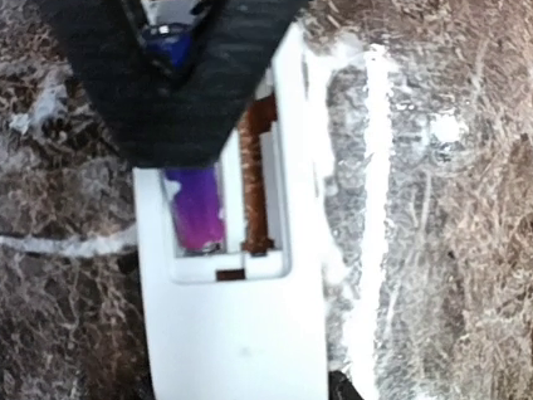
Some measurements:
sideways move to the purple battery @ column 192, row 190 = left 1.0 cm
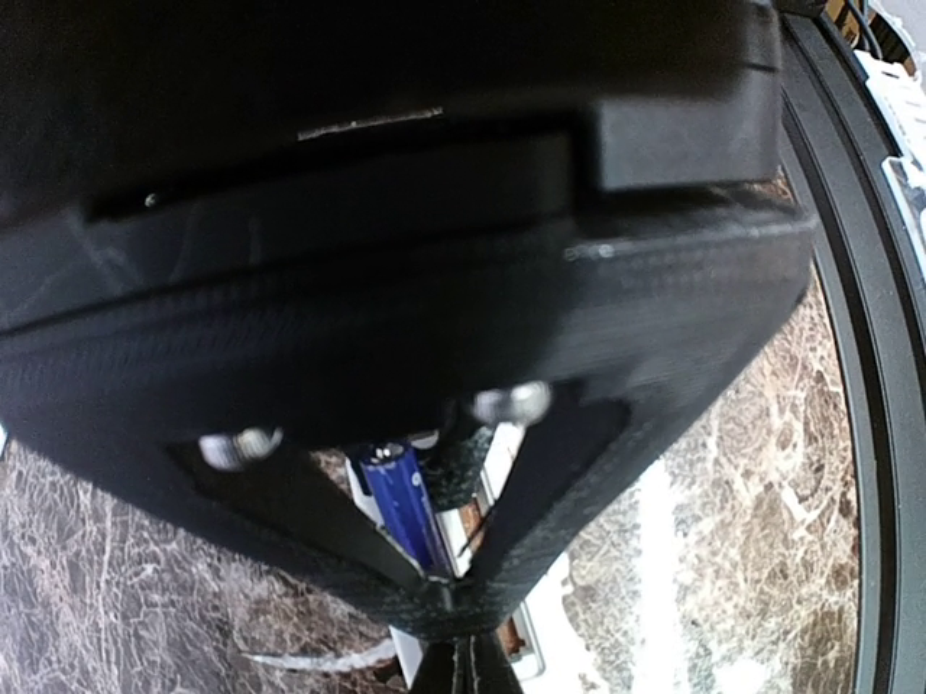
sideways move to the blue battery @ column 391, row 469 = left 1.4 cm
